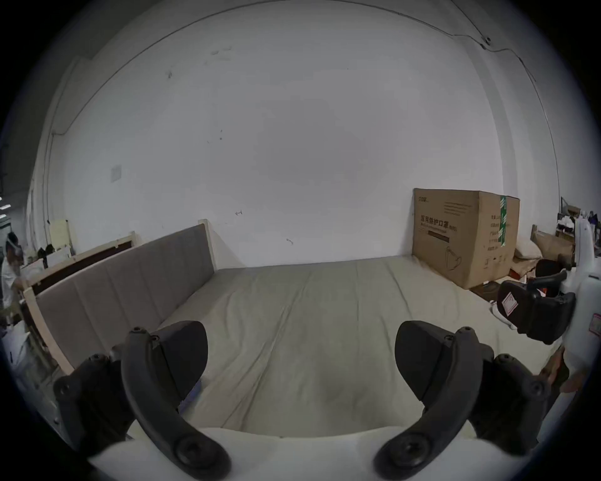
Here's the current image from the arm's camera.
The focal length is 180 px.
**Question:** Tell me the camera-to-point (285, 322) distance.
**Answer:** 24.8 inches

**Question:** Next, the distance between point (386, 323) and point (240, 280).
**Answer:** 33.1 inches

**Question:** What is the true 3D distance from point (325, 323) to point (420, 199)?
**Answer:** 41.2 inches

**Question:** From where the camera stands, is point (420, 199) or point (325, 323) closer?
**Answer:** point (325, 323)

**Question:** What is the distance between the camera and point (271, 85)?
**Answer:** 36.2 inches

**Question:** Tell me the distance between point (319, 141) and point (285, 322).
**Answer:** 41.7 inches

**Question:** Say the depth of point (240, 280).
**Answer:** 40.9 inches

